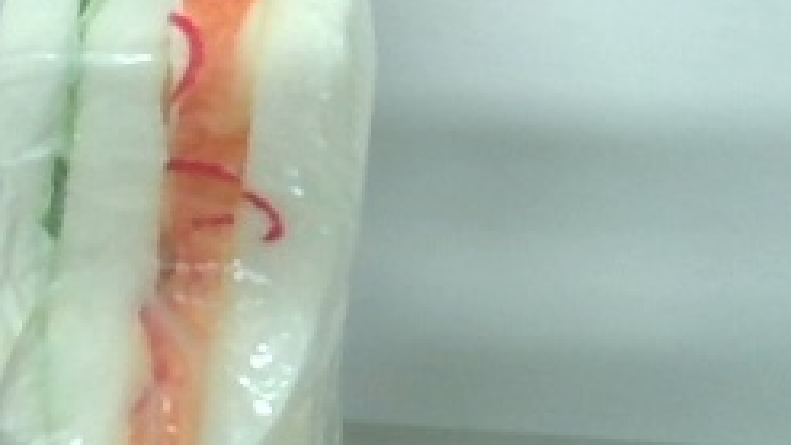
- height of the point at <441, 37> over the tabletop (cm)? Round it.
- 0 cm
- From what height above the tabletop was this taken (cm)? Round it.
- 32 cm
